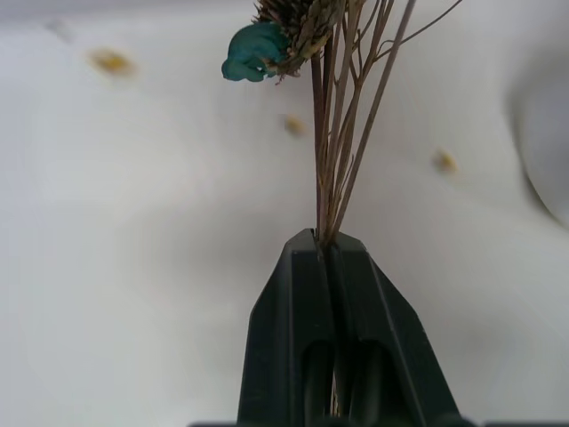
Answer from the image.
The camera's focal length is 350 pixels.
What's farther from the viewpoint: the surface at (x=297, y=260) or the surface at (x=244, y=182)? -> the surface at (x=244, y=182)
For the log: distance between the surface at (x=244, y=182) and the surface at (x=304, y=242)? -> 6.5 centimetres
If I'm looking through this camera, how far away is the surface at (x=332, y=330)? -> 6.3 centimetres
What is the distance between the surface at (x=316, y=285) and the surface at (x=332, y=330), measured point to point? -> 1.0 centimetres
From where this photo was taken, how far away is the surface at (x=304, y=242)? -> 8.5 centimetres
